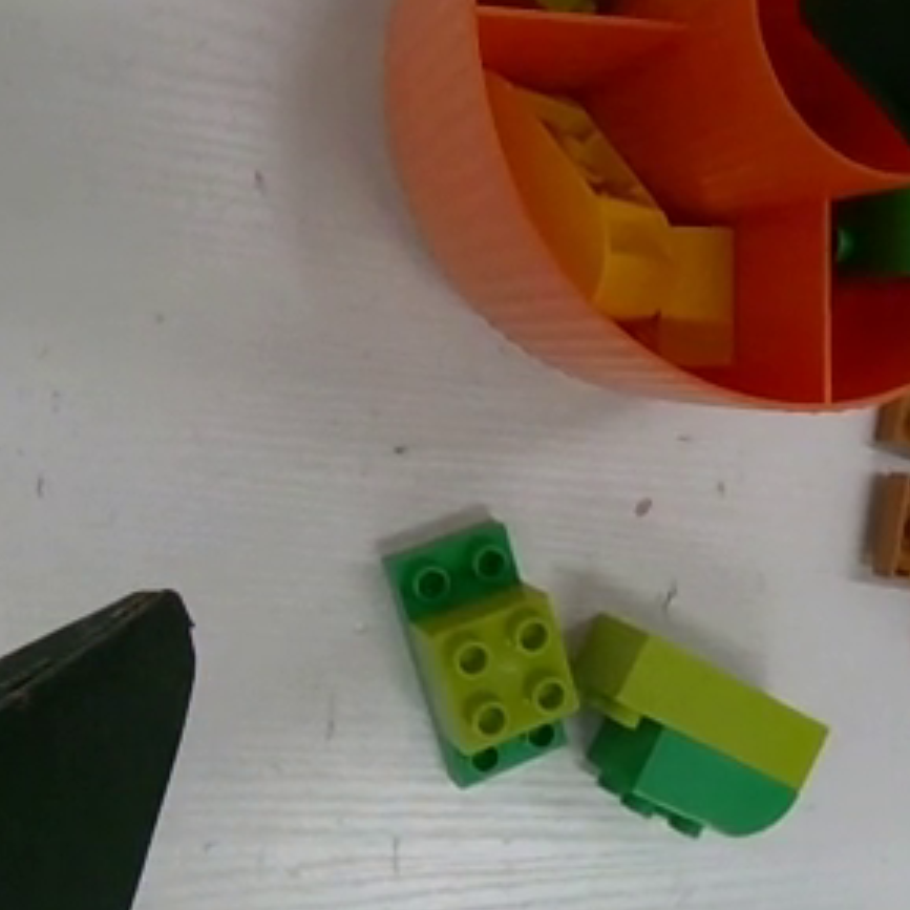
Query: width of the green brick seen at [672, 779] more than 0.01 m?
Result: Yes
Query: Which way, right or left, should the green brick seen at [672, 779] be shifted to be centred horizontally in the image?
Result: left
